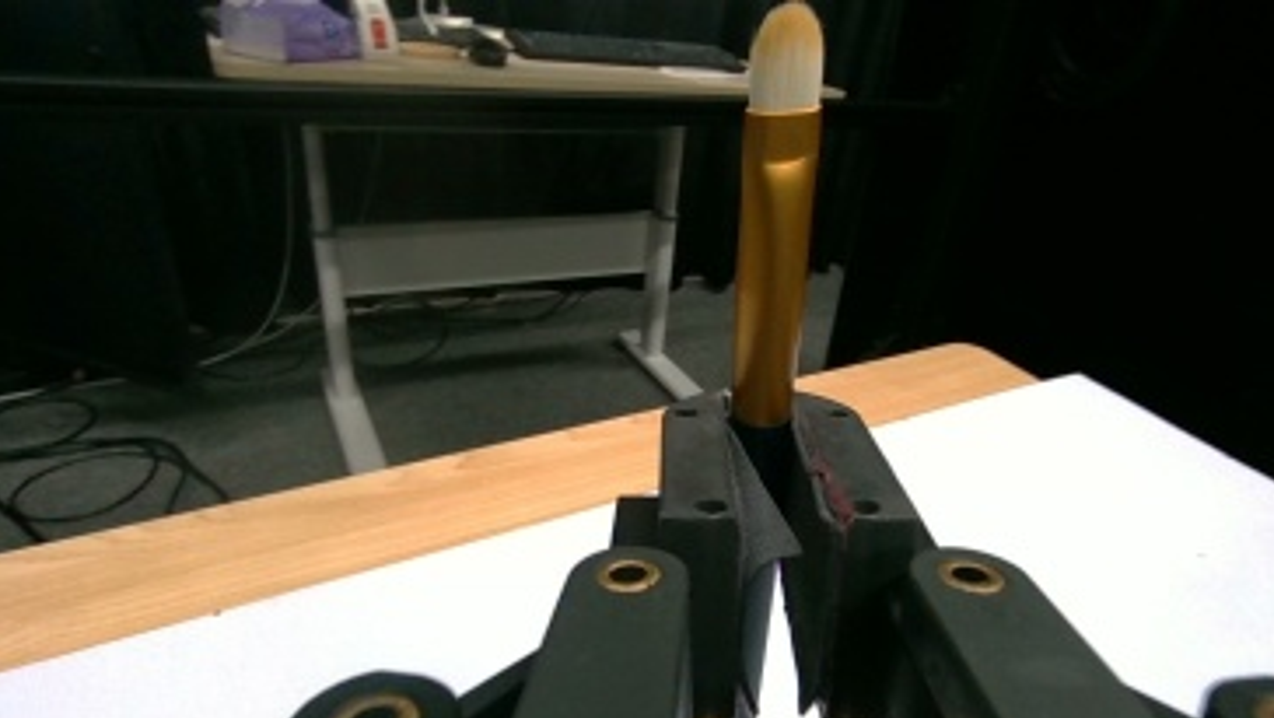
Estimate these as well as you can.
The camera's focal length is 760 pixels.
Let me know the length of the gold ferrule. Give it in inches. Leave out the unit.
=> 1.6
